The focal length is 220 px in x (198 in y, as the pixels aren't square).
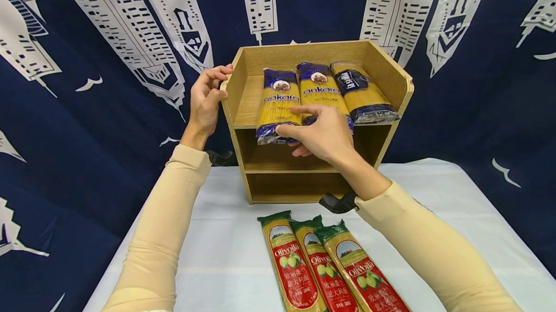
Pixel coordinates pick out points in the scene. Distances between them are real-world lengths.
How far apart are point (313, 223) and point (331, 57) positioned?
1.558ft

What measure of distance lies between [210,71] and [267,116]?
0.452 ft

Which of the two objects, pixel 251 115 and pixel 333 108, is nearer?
pixel 333 108

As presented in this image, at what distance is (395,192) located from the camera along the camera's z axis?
0.955 ft

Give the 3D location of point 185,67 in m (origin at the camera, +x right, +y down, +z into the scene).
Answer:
(-0.234, -0.249, 0.555)

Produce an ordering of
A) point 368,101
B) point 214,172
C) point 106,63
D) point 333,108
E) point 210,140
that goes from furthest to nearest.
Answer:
point 210,140 → point 214,172 → point 106,63 → point 368,101 → point 333,108

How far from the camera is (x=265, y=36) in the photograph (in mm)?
541

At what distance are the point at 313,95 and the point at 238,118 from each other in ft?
0.524

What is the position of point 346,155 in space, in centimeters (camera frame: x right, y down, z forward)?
(9.4, -0.1, 30.4)

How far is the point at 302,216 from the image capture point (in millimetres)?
605

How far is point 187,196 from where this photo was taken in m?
0.364

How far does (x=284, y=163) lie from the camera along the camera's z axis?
0.533 meters

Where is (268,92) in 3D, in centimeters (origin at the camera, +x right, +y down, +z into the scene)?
(-2.1, -15.2, 47.6)

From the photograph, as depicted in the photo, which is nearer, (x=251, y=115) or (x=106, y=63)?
(x=251, y=115)

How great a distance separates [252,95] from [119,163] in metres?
0.428

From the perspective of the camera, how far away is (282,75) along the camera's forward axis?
525 millimetres

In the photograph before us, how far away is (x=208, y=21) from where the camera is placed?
0.476m

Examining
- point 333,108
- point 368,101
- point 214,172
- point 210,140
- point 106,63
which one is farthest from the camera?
point 210,140

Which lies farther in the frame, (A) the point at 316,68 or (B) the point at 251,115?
(A) the point at 316,68

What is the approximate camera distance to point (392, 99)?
419 mm

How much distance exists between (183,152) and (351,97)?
33.5cm

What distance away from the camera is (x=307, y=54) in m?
0.557

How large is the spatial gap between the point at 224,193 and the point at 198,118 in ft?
1.196
